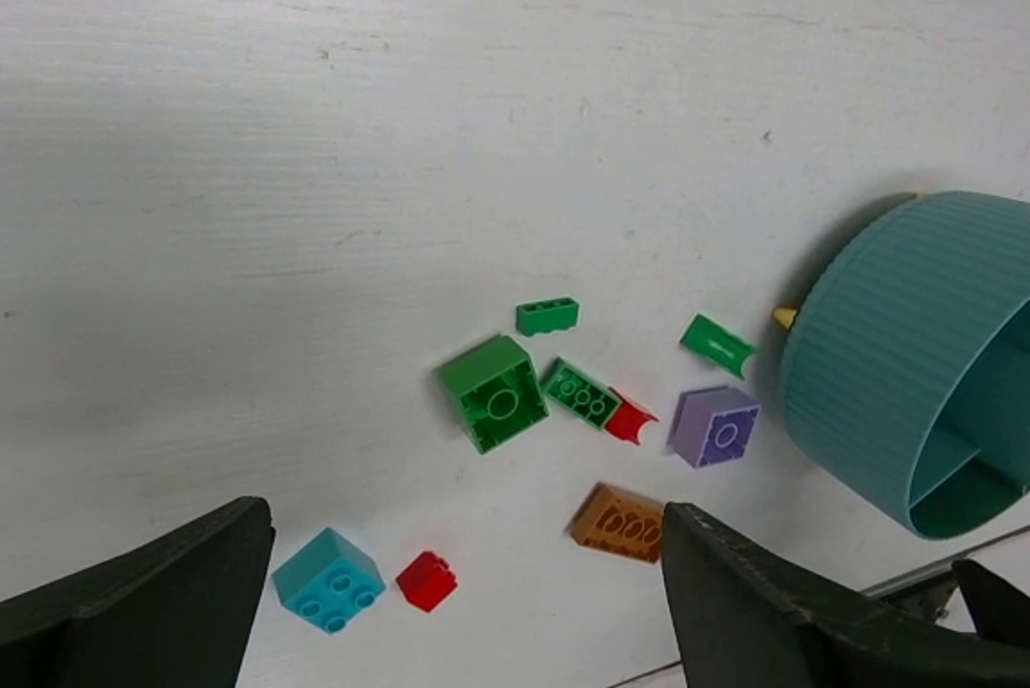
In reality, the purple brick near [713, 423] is 3.9 centimeters wide.
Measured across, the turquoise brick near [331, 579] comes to 3.7 centimeters.
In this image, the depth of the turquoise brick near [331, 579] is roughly 27.9 centimeters.
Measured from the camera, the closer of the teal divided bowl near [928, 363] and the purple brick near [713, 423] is the teal divided bowl.
